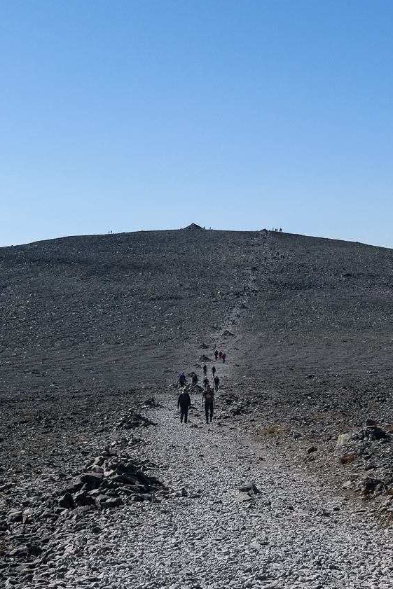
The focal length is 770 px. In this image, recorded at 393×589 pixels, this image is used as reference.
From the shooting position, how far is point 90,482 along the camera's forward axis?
929 inches

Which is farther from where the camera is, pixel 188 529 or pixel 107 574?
pixel 188 529

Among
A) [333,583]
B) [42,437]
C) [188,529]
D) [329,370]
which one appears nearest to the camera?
[333,583]

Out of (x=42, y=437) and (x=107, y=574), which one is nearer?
(x=107, y=574)

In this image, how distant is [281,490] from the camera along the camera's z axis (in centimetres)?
2449

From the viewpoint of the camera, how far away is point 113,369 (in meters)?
69.1

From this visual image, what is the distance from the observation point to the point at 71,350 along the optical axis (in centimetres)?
7962

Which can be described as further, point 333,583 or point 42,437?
point 42,437

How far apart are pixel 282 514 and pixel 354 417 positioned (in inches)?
744

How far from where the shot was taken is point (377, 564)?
632 inches

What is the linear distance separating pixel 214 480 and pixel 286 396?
2429 centimetres

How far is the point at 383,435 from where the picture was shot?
101 feet

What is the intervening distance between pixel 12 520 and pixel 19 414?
26.6 meters

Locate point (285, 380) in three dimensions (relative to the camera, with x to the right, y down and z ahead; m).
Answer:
(6.77, 6.64, 58.68)

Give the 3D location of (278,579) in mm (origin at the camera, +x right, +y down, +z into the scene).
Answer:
(1685, 5840, 15141)

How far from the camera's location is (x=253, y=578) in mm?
15245

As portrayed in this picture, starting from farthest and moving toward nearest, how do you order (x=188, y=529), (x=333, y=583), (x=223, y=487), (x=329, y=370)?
(x=329, y=370)
(x=223, y=487)
(x=188, y=529)
(x=333, y=583)

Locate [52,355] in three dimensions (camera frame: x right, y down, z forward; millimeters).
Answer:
(-14341, 6246, 77487)

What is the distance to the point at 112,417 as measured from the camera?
143 feet

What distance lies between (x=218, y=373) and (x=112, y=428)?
26004 millimetres

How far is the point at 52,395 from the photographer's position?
5656 centimetres

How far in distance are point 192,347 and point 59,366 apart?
1428 cm

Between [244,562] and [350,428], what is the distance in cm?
1932
